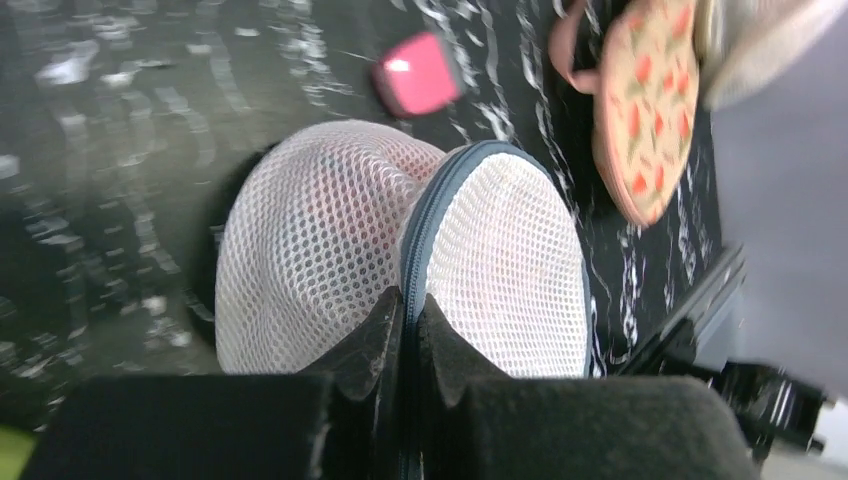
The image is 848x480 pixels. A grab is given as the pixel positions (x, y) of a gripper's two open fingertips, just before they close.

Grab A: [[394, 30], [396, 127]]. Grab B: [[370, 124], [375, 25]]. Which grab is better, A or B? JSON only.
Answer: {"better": "A", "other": "slips"}

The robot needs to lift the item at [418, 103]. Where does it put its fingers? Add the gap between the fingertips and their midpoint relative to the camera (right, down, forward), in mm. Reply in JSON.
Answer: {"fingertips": [[403, 129], [414, 26]], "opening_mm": 67, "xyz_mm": [-5, -108, 280]}

